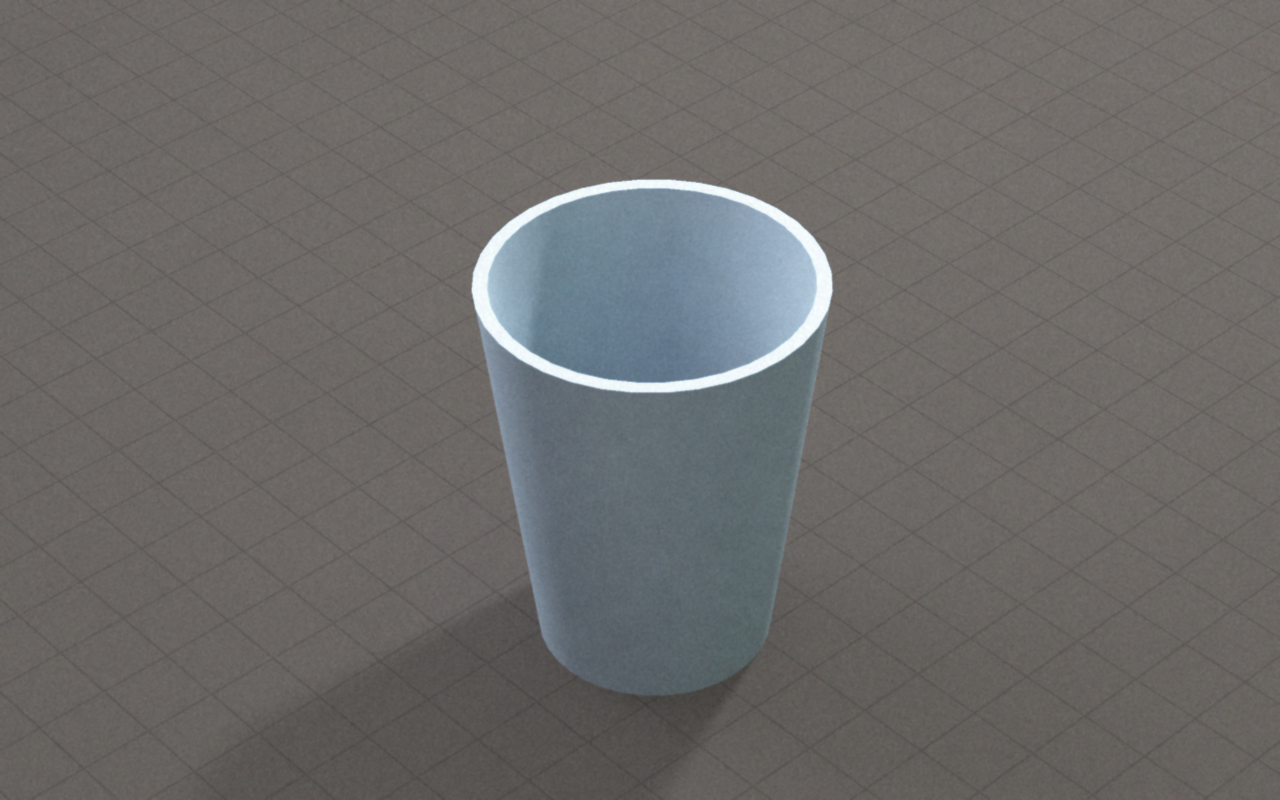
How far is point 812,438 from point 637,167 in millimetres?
123

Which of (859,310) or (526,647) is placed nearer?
(526,647)

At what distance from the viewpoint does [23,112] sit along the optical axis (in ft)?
2.792

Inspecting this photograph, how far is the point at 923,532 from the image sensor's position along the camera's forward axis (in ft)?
2.325

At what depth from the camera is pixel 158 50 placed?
2.873 ft

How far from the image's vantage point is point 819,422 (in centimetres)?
74.1

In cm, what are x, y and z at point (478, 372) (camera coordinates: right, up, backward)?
(-4.0, 0.7, -75.7)

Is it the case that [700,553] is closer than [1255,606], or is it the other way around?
[700,553]

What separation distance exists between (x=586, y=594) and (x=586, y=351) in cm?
5.7

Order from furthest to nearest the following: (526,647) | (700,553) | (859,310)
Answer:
1. (859,310)
2. (526,647)
3. (700,553)

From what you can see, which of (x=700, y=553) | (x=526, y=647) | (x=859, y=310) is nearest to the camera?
(x=700, y=553)

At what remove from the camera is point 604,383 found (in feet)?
1.981

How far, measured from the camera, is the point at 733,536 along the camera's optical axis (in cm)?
63.8

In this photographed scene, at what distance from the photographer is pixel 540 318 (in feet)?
2.166

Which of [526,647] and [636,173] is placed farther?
[636,173]

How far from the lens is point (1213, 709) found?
2.173ft

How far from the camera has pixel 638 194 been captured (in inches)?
25.88

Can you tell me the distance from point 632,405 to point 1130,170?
26.4cm

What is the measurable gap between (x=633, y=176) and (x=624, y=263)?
161mm

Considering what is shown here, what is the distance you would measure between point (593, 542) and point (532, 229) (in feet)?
0.222

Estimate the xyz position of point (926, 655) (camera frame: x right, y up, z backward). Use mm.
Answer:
(63, -56, -676)

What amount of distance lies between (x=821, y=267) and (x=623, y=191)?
0.050 m

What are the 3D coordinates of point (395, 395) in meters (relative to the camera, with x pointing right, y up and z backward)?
(-0.059, 0.001, -0.750)
